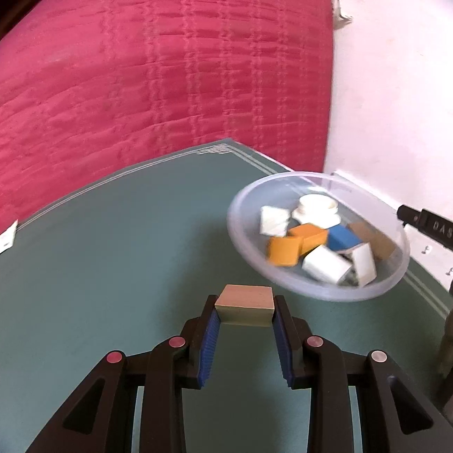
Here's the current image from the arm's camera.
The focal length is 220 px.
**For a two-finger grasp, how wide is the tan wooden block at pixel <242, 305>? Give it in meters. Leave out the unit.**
0.031

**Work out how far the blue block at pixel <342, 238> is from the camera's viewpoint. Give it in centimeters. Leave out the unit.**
22.7

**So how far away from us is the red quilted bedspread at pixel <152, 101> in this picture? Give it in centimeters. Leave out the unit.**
40.6

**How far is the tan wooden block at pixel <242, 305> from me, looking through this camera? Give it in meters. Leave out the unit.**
0.108

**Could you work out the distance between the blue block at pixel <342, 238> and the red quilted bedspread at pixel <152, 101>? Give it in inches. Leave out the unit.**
20.5

